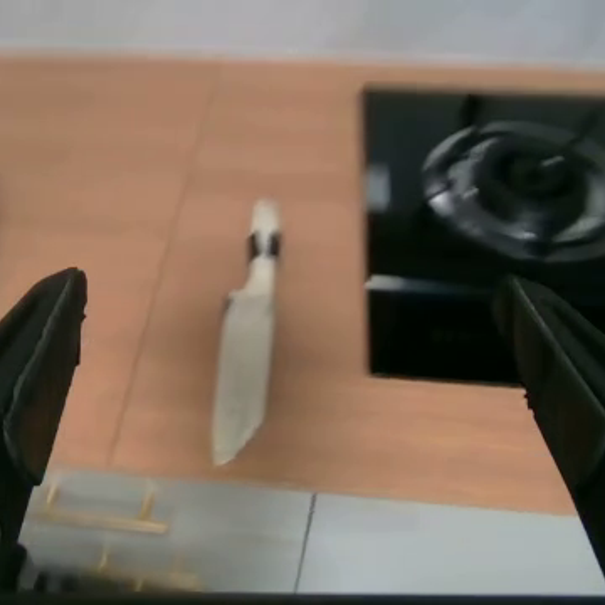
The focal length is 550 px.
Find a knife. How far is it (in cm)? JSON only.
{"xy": [246, 345], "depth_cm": 45.5}
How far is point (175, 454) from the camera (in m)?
0.415
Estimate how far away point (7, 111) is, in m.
0.657
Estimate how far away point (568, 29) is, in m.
0.721
